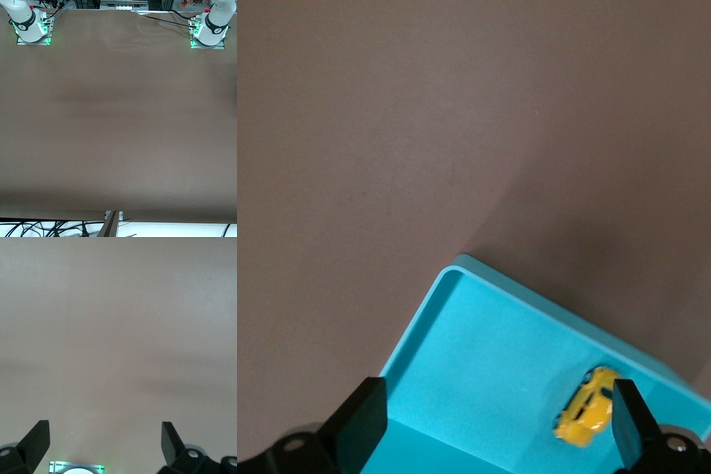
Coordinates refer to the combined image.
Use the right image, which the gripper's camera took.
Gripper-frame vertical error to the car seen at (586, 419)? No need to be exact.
6 inches down.
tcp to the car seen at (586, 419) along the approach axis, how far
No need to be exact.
10 inches.
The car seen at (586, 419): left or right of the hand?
Right.
